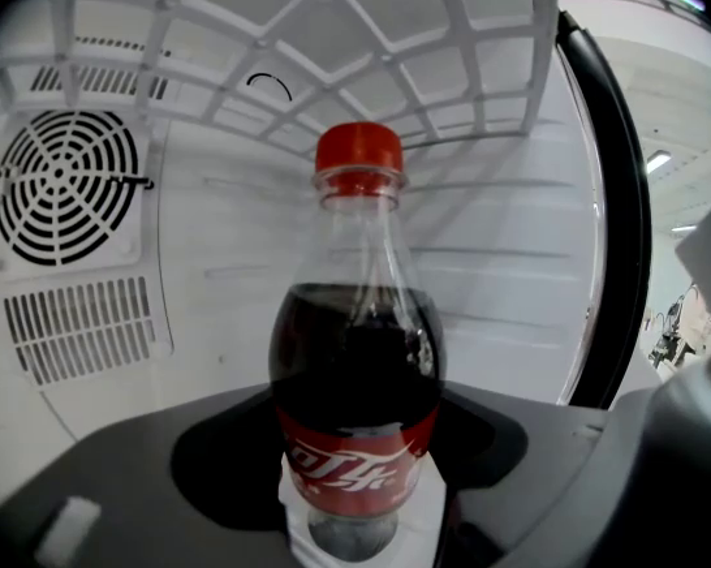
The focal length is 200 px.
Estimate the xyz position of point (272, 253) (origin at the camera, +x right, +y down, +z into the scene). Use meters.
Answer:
(-0.062, -0.023, 0.140)

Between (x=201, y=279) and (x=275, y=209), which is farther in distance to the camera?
(x=275, y=209)

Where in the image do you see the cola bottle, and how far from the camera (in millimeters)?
(356, 371), 72 millimeters

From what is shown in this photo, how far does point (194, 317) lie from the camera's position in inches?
3.95

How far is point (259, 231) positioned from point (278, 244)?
0.02 meters

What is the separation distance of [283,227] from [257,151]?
0.199 feet

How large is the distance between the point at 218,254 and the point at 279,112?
12.6 centimetres

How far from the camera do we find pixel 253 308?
13.3 cm

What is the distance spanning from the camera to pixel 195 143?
8.5 centimetres

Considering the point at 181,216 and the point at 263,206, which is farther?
the point at 263,206

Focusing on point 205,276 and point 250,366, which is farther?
point 250,366

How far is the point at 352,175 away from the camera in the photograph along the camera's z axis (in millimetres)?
83

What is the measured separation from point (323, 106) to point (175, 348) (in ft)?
0.72

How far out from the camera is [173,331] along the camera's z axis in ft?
0.29

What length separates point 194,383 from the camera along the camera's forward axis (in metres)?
0.10

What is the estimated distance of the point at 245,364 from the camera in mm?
129

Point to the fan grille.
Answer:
(67, 188)

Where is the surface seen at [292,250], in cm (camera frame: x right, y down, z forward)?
(-5.1, -2.7, 15.3)

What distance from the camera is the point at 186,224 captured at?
0.09m
